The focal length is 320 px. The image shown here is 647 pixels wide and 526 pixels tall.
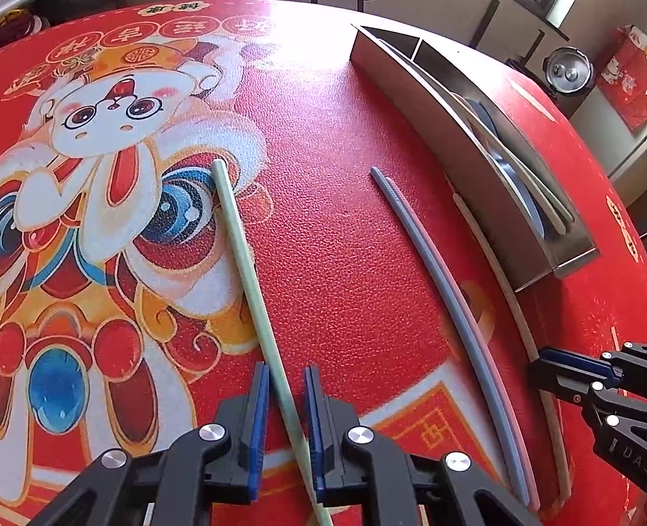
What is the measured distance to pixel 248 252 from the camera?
0.151 m

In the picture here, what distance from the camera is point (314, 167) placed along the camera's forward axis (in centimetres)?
19.0

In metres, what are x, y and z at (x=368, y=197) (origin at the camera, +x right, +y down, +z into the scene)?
(0.027, -0.039, 0.188)

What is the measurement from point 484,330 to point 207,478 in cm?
16.2

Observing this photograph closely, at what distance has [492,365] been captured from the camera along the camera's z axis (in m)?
0.151

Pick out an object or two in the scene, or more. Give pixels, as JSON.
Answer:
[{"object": "metal tray", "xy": [433, 84]}]

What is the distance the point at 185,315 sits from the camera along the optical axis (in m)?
0.129

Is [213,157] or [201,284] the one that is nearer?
[201,284]

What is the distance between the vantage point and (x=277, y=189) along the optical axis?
6.86 inches

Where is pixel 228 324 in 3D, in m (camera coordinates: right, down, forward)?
(-0.041, 0.026, 0.132)

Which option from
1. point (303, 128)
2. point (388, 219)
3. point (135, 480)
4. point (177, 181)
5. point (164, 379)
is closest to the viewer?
point (135, 480)

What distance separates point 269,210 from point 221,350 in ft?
0.253

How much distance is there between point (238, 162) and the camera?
0.178 meters

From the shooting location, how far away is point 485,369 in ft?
0.485

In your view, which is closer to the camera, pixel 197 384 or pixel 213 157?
pixel 197 384

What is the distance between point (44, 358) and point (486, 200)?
0.266 m

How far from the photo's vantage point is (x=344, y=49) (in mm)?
298

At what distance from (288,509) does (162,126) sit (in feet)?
0.745
